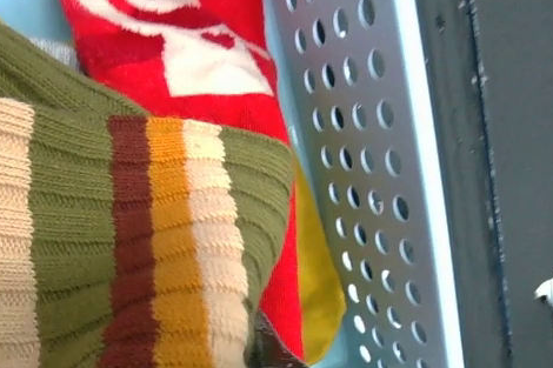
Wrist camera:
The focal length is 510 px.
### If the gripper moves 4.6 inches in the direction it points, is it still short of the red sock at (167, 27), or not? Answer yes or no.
no

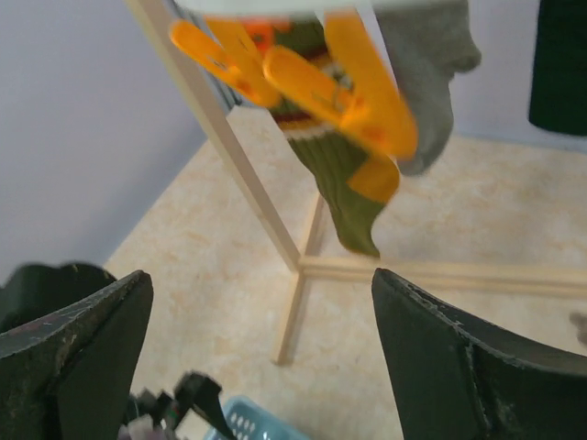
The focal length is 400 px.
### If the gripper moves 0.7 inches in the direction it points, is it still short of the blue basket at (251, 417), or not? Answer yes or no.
yes

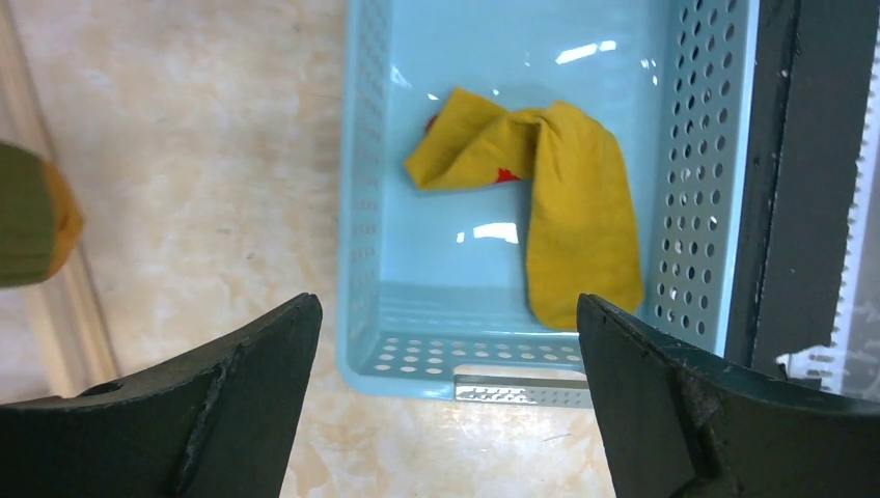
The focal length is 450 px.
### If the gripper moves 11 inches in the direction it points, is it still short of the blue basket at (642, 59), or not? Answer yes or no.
no

